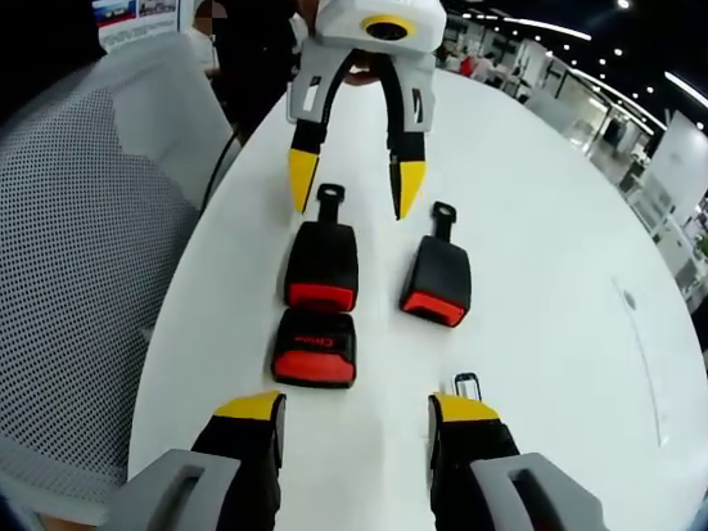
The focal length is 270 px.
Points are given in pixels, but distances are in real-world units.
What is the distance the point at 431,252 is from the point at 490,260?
9.5 centimetres

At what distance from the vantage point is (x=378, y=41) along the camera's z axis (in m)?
0.134

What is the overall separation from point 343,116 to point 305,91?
0.315 m

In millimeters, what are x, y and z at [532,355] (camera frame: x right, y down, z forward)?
(162, 81, 199)

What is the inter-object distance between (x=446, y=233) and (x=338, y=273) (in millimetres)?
138

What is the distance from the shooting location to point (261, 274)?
8.26 inches

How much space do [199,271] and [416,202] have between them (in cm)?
23.7

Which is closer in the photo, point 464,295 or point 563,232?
point 464,295

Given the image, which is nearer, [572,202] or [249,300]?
[249,300]

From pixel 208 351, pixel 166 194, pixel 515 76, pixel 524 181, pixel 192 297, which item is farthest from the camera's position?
pixel 515 76

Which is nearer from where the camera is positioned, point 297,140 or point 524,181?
point 297,140

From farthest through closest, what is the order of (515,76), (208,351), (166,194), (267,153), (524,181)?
(515,76)
(524,181)
(267,153)
(166,194)
(208,351)

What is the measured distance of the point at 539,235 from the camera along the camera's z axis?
1.027ft

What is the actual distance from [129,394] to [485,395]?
0.279m

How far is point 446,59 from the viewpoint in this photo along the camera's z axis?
4.043m

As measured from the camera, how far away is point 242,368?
162 mm

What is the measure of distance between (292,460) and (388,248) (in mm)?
191

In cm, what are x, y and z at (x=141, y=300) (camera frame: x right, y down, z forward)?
(-19.2, 3.2, 19.1)

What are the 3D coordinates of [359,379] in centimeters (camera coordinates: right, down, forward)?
(0.4, 7.6, 17.1)

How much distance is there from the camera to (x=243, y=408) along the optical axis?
0.083 m

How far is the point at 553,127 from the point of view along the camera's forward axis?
42.23 inches

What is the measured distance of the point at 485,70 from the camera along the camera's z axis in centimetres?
387.3

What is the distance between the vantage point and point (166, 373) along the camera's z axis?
0.145 m
